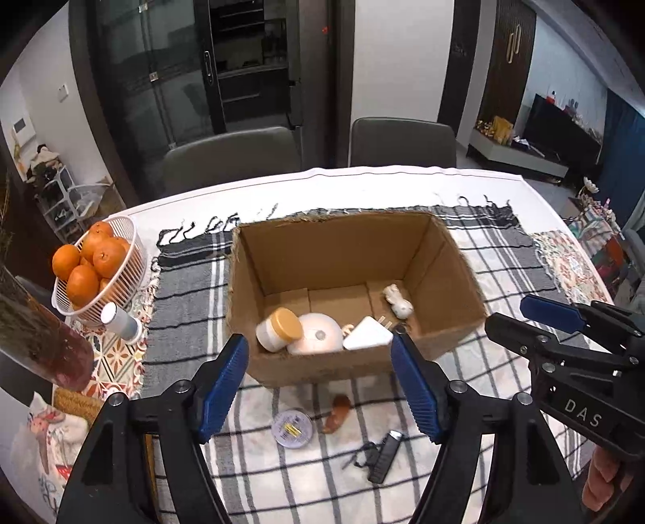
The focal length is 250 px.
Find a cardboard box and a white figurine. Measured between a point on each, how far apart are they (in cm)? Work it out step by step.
Cardboard box: pixel (332, 264), depth ~ 33.2 cm
White figurine: pixel (402, 308), depth ~ 32.7 cm
Difference across the image ~ 11.3 cm
Depth difference = 33.2 - 32.7 = 0.5 cm
Distance = sqrt(difference across the image**2 + depth difference**2) = sqrt(11.3**2 + 0.5**2) = 11.3 cm
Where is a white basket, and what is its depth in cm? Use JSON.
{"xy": [124, 284], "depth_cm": 34.4}
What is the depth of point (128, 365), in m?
0.299
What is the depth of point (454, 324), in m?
0.251
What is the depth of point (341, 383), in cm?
30.1
